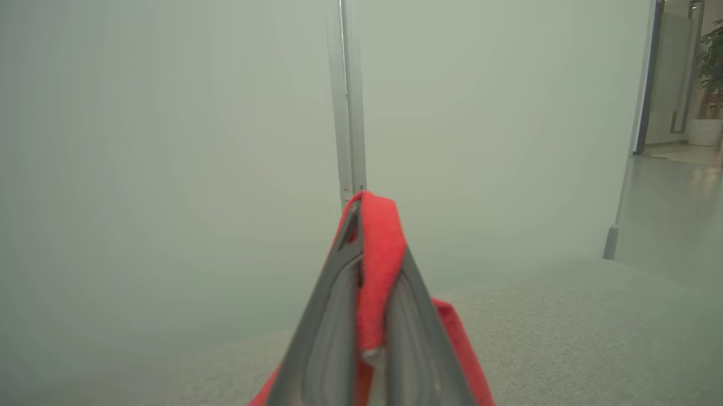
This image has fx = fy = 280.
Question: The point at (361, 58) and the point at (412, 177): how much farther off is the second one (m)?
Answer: 0.106 m.

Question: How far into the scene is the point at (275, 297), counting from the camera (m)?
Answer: 0.685 m.

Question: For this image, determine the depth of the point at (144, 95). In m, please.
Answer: 0.511 m.

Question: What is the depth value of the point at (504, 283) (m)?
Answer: 0.500 m.

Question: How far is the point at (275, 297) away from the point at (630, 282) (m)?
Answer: 0.735 m.

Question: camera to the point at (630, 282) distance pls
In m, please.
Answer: 0.477 m.

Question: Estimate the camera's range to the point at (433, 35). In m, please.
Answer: 0.660 m.

